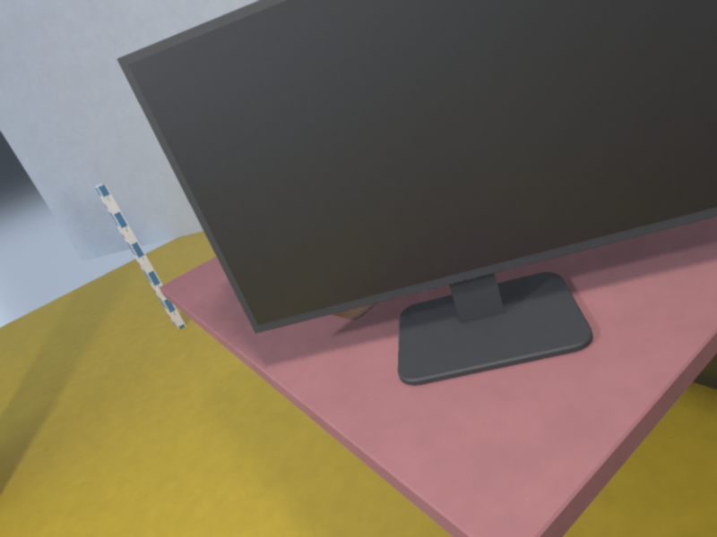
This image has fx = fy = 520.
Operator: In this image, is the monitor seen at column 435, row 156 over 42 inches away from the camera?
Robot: nope
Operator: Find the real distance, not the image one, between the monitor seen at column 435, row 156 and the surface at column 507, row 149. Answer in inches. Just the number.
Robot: 2.9
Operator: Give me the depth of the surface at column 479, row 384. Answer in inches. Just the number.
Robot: 21.8
